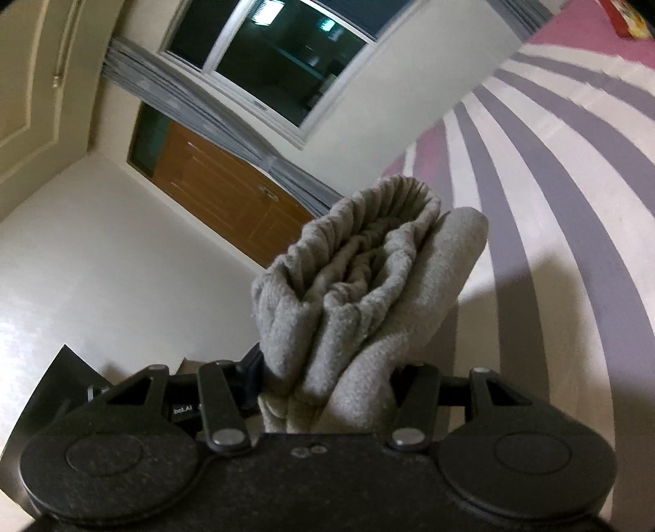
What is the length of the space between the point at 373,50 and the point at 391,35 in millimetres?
149

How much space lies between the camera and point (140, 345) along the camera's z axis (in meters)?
1.90

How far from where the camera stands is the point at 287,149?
1.97m

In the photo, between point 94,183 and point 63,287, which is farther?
point 94,183

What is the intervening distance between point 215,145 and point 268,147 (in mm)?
434

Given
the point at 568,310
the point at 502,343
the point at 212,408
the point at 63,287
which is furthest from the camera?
the point at 63,287

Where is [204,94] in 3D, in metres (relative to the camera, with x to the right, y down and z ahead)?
(-0.849, -1.370, 1.768)

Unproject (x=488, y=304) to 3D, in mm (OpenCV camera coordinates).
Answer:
(194, 28, 304)

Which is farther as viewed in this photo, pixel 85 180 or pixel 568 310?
pixel 85 180

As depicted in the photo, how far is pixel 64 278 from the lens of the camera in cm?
166.9

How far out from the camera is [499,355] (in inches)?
9.80

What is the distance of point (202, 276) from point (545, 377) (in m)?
2.55

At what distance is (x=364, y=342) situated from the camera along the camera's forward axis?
0.331 feet

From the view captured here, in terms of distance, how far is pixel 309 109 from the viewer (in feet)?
5.88

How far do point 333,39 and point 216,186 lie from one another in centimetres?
145.9

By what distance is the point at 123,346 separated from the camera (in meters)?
1.81

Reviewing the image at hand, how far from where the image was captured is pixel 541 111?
38.0cm

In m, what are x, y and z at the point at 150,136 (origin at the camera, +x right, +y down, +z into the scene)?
(-1.472, -1.251, 2.070)

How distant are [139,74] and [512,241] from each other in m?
2.55

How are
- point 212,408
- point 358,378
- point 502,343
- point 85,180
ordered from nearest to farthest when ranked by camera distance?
point 212,408 < point 358,378 < point 502,343 < point 85,180

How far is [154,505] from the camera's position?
0.03 metres

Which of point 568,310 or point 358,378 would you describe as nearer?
point 358,378

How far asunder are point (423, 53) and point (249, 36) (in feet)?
3.84
